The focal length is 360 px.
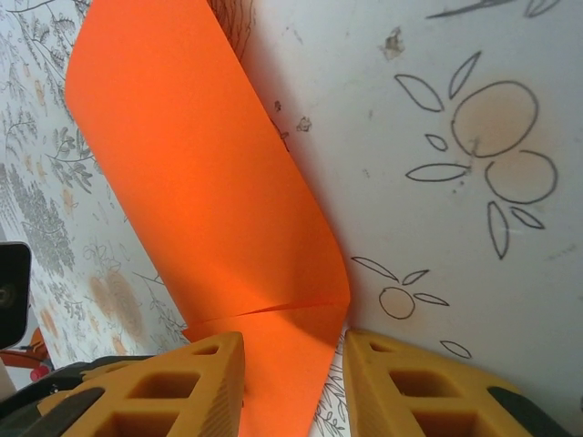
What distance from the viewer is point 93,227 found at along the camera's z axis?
20.8cm

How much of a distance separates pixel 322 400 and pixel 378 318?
1.62 inches

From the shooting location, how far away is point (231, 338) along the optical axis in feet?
0.281

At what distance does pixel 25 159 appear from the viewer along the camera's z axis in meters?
0.273

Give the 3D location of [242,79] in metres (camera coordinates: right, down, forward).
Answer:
(-0.012, -0.034, 0.087)

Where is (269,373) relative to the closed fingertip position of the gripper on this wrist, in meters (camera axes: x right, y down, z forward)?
(-0.008, 0.017, 0.024)

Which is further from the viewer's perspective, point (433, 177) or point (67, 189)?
point (67, 189)

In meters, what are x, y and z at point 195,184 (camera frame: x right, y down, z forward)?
(-0.030, -0.010, 0.112)

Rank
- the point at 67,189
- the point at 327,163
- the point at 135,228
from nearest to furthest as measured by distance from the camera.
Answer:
the point at 327,163, the point at 135,228, the point at 67,189

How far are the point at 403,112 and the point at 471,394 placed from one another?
52 millimetres

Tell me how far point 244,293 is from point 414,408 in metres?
0.064

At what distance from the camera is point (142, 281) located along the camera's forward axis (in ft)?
0.589

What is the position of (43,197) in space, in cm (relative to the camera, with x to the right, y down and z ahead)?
(-18.7, -1.6, 26.7)

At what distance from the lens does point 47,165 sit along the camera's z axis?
0.235 m

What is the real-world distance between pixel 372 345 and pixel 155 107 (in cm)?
9.3

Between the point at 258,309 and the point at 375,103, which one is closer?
the point at 375,103

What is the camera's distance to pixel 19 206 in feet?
1.110

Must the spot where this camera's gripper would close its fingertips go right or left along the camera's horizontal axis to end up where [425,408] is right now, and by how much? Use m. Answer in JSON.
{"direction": "right", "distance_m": 0.022}

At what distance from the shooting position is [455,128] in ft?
0.201

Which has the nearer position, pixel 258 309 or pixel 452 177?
pixel 452 177

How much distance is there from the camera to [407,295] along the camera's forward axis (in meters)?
0.077

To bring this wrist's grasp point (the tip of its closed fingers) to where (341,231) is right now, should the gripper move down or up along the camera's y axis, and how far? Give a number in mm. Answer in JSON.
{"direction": "up", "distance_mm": 31}

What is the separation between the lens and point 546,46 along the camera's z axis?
50mm

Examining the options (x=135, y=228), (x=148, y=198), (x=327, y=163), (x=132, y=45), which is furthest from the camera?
(x=135, y=228)

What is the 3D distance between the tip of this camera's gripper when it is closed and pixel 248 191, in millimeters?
43

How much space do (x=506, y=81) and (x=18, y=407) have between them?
181mm

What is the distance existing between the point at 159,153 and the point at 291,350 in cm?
7.6
